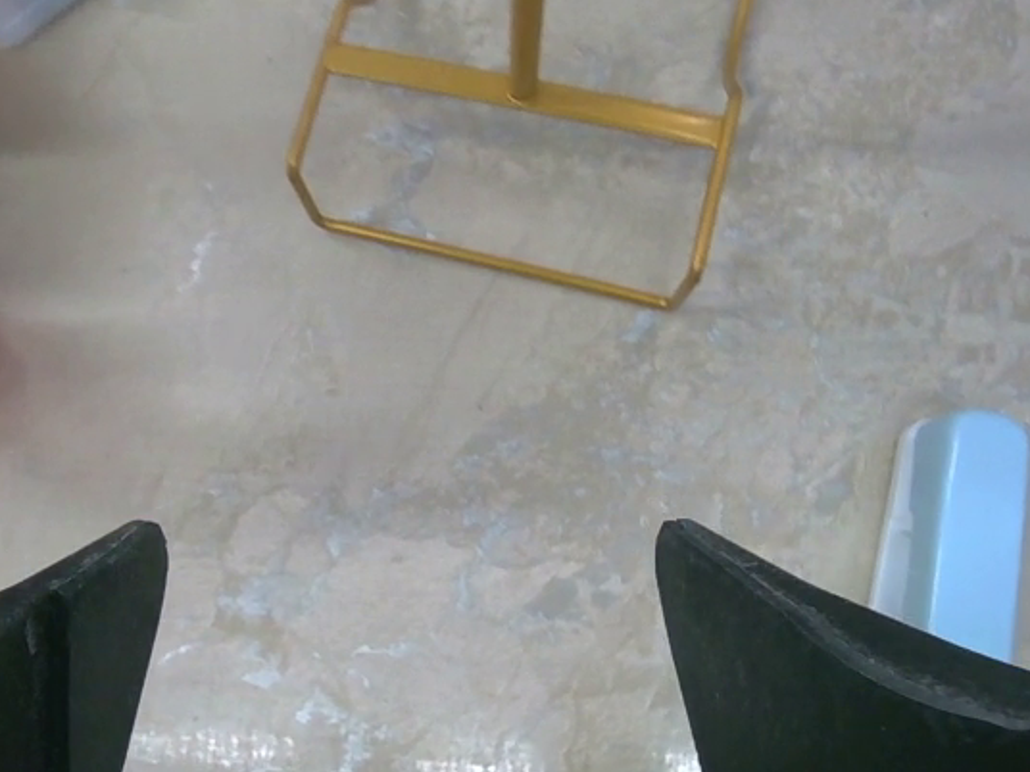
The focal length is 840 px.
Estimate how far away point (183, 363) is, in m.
0.359
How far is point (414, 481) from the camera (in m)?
0.341
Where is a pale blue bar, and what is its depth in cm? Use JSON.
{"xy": [950, 534], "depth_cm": 27.2}
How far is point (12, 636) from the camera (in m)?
0.094
